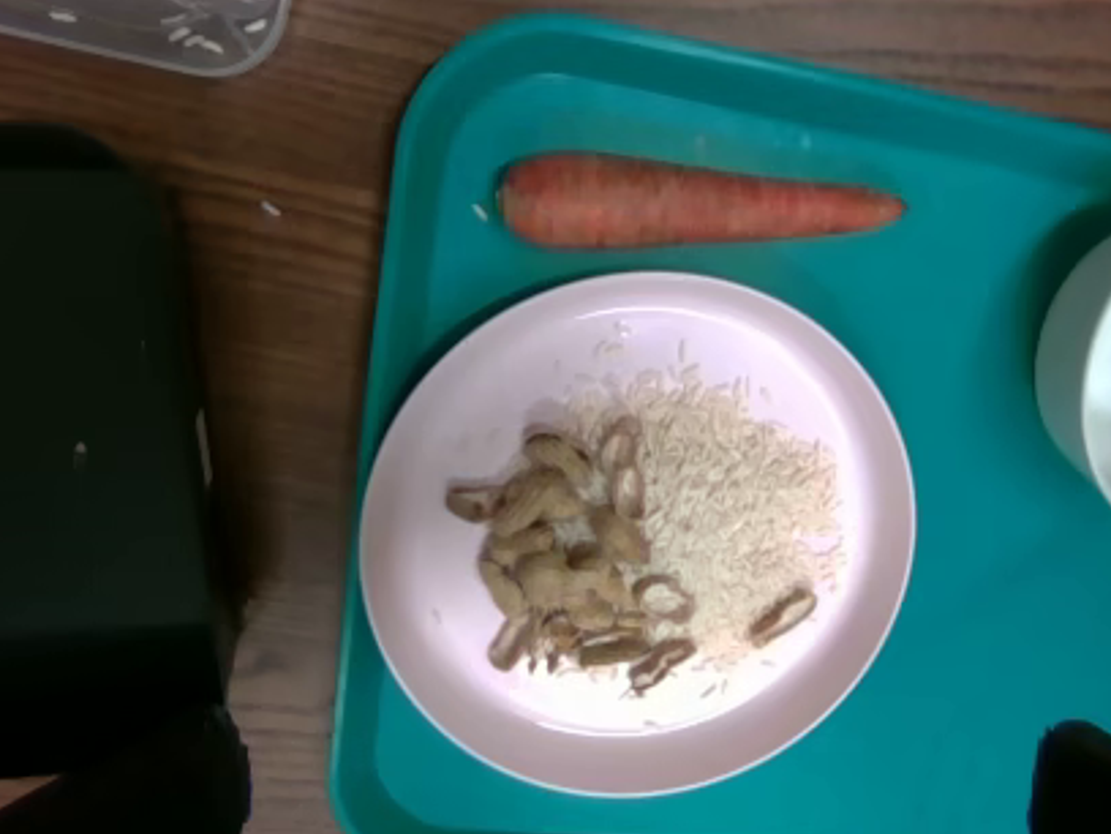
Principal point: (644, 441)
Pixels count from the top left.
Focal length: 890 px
<question>Hey, could you tell me where the carrot sits relative to the gripper camera? Give me x, y, z in mm, with the axes defined as x right, y down, z forward.</question>
<answer>(-18, -71, 256)</answer>
